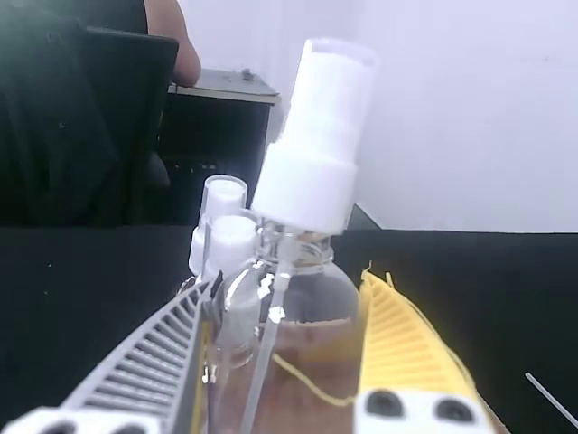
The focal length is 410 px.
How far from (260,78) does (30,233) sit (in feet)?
4.965

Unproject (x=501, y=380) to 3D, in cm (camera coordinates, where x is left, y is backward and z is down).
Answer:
(-16.7, -30.9, 12.6)

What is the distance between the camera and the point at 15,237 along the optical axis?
37.8cm

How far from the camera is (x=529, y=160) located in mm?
845

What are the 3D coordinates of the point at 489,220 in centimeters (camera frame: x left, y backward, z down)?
(-47.6, -93.3, 1.8)

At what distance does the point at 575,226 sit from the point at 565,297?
406mm

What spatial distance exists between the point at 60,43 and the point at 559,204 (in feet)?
2.872

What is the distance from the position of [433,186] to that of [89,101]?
0.862 meters

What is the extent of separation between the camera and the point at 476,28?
96.9 centimetres

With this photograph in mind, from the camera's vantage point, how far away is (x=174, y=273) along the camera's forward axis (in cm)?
36.4

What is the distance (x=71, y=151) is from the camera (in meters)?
0.561

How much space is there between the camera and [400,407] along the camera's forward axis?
0.243ft

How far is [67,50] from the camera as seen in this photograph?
0.510 m

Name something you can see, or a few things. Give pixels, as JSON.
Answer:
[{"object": "clear bottle", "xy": [303, 330]}]

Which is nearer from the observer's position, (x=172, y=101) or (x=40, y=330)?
(x=40, y=330)

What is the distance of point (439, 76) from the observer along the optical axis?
107.5 cm

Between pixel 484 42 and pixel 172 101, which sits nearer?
pixel 484 42

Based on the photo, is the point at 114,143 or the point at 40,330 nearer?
the point at 40,330
